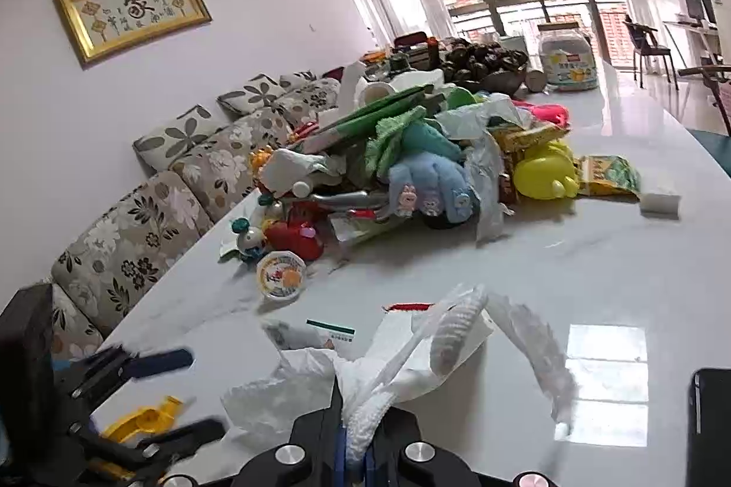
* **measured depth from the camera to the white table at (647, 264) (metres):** 0.191
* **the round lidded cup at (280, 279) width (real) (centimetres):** 4.5
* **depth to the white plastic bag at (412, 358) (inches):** 4.5
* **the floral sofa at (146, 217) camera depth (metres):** 1.382
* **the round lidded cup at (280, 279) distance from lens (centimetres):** 33.5
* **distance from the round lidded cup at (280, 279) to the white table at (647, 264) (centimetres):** 30.9
